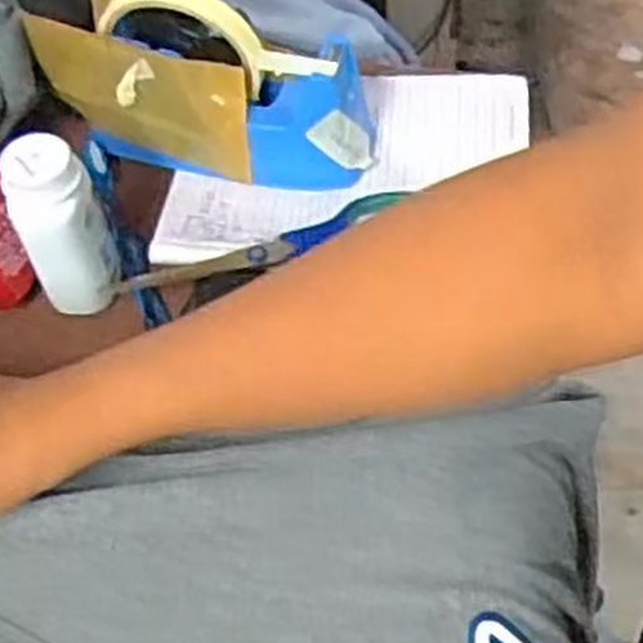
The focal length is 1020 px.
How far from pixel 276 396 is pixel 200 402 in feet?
0.099

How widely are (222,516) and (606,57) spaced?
44.75 inches

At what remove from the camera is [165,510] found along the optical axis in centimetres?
42.3

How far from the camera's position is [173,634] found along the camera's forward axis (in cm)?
40.3

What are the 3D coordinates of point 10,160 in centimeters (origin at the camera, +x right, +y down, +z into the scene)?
(-14.3, -7.4, 47.3)

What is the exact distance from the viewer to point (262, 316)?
37.9 centimetres

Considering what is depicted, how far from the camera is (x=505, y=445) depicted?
446 mm

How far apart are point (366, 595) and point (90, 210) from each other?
0.230 m

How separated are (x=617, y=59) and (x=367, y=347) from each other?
1.136 metres

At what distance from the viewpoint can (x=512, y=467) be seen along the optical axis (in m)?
0.446

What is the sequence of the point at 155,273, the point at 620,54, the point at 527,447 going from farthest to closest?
1. the point at 620,54
2. the point at 155,273
3. the point at 527,447

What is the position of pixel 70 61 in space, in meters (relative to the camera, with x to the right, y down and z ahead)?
(-0.136, -0.142, 0.554)

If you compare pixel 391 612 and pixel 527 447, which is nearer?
pixel 391 612

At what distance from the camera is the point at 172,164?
58.9 centimetres

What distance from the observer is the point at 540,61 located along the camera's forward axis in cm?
162.4

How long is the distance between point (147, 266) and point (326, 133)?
0.394 feet

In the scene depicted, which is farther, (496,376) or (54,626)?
(54,626)

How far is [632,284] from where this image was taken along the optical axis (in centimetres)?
32.1

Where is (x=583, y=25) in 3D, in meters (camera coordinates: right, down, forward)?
(0.364, -0.412, 1.381)

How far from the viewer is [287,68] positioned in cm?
53.7

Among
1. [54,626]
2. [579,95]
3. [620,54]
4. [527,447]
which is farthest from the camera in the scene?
[579,95]

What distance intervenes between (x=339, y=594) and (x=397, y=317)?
4.94 inches

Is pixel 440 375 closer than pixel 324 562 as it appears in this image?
Yes
